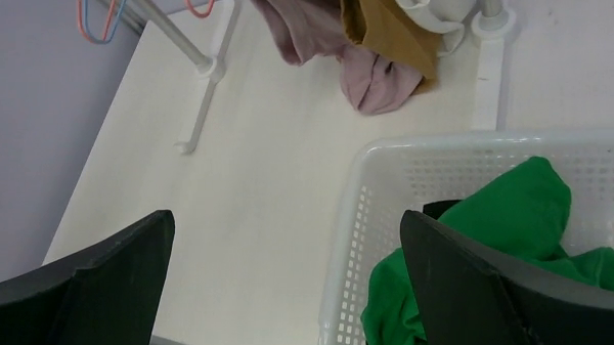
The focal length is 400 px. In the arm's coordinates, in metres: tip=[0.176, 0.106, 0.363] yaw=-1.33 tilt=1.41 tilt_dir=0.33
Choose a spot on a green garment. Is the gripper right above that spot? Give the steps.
Green garment: pixel (517, 215)
Going straight down, the gripper lands at: (449, 331)
Offset right in the picture: about 0.088 m
Offset up in the picture: about 0.071 m
Picture right, in the arm's axes = (cos(yaw), sin(yaw)) = (cos(-1.33), sin(-1.33)) = (0.238, -0.971)
Picture up, in the arm's axes = (-sin(yaw), cos(yaw)) = (0.971, 0.238)
Move = offset right * picture right + offset up * picture up = 0.088 * (0.238, -0.971) + 0.071 * (0.971, 0.238) = (0.090, -0.069) m
New position = tip + move = (0.176, 0.106) + (0.090, -0.069) = (0.266, 0.037) m
Distance to move = sqrt(0.090^2 + (-0.069)^2) = 0.113 m
Lined up (within 0.02 m)? 0.113 >= 0.02, so no
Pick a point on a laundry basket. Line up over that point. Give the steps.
Laundry basket: pixel (399, 176)
Going straight down, the gripper lands at: (449, 331)
Offset right in the picture: about -0.014 m
Offset up in the picture: about 0.159 m
Picture right, in the arm's axes = (cos(yaw), sin(yaw)) = (cos(-1.33), sin(-1.33)) = (0.238, -0.971)
Picture up, in the arm's axes = (-sin(yaw), cos(yaw)) = (0.971, 0.238)
Move = offset right * picture right + offset up * picture up = -0.014 * (0.238, -0.971) + 0.159 * (0.971, 0.238) = (0.151, 0.051) m
New position = tip + move = (0.176, 0.106) + (0.151, 0.051) = (0.327, 0.157) m
Distance to move = sqrt(0.151^2 + 0.051^2) = 0.159 m
Lined up before moving (within 0.02 m)? 0.159 >= 0.02, so no
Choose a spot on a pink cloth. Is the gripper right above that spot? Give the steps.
Pink cloth: pixel (303, 17)
Going straight down, the gripper lands at: (449, 331)
Offset right in the picture: about -0.074 m
Offset up in the picture: about 0.333 m
Picture right, in the arm's axes = (cos(yaw), sin(yaw)) = (cos(-1.33), sin(-1.33)) = (0.238, -0.971)
Picture up, in the arm's axes = (-sin(yaw), cos(yaw)) = (0.971, 0.238)
Move = offset right * picture right + offset up * picture up = -0.074 * (0.238, -0.971) + 0.333 * (0.971, 0.238) = (0.306, 0.151) m
New position = tip + move = (0.176, 0.106) + (0.306, 0.151) = (0.482, 0.257) m
Distance to move = sqrt(0.306^2 + 0.151^2) = 0.341 m
Lined up (within 0.02 m)? 0.341 >= 0.02, so no
